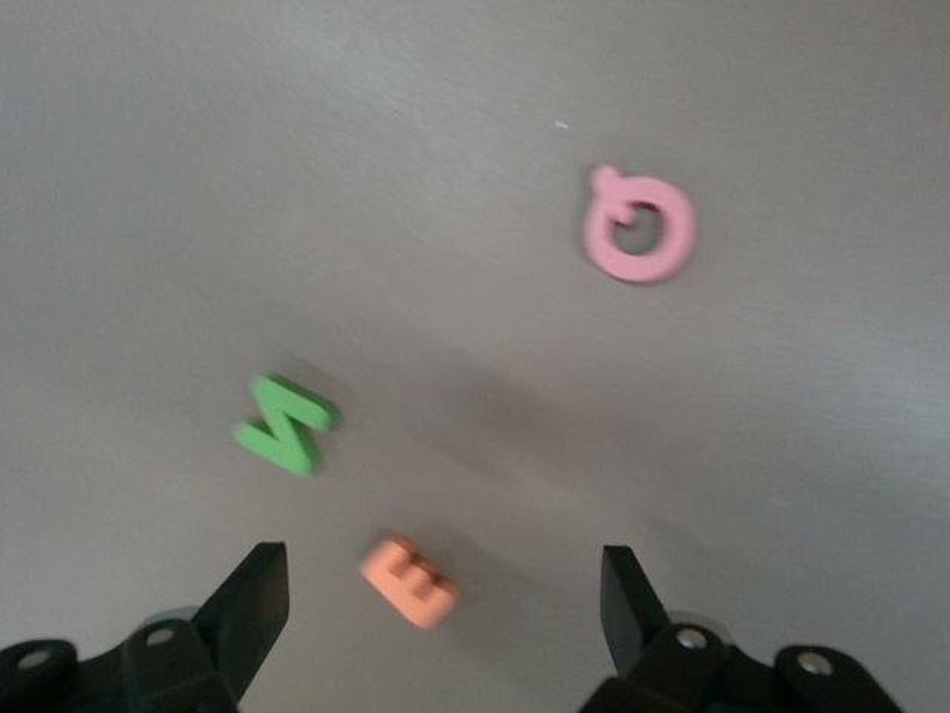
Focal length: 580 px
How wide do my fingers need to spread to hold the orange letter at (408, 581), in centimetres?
2.2 cm.
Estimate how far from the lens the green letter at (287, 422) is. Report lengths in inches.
8.5 in.
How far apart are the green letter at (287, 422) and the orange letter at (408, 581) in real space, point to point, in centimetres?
7.6 cm.
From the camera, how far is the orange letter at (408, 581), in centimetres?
21.8 cm.
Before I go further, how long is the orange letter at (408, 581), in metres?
0.037 m.
